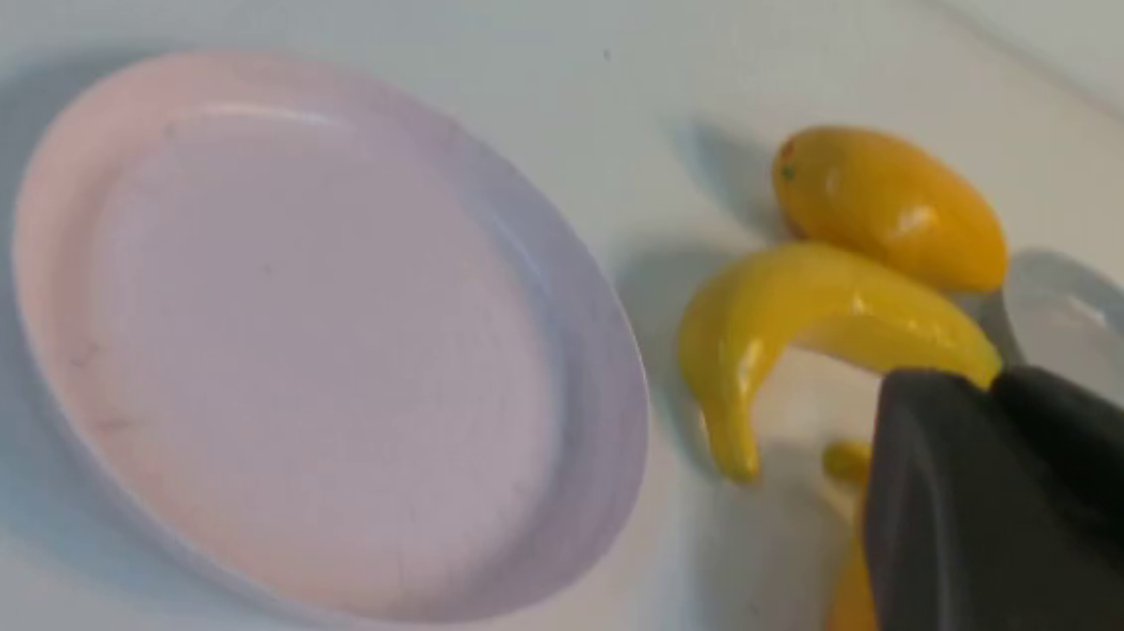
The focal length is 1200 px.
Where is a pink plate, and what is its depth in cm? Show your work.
Position in the image: (316, 328)
Edges: (124, 68), (526, 605)
Size in the image = sqrt((526 - 124)**2 + (605 - 68)**2) = 671 px
Actual size ~ 18.3 cm
Distance = focal length * actual size / size in the image = 1200 * 18.3 / 671 = 32.7 cm
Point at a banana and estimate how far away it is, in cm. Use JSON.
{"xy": [803, 318], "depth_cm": 42.1}
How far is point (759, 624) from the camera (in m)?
0.365
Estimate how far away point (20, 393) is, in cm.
27.8
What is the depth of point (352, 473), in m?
0.314
